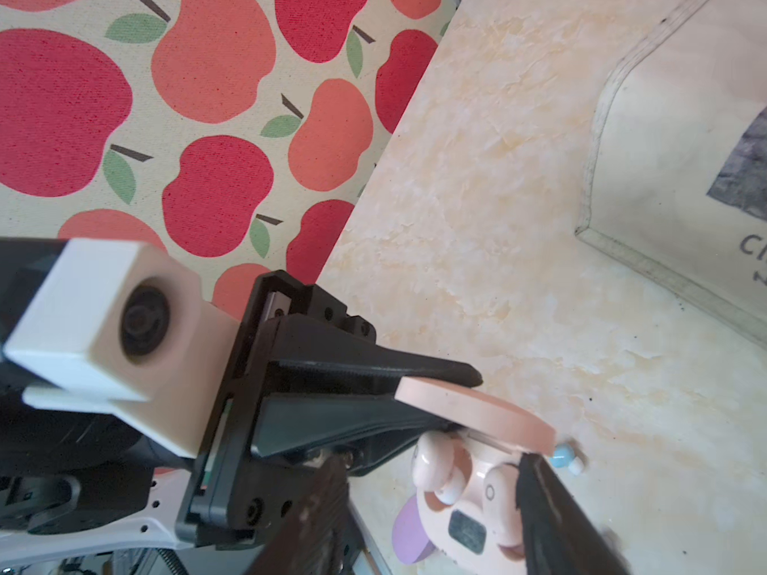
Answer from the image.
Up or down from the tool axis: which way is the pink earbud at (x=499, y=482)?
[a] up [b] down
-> [b]
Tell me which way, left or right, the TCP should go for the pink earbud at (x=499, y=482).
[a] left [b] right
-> [b]
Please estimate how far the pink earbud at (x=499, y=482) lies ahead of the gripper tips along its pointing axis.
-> 0.8 in
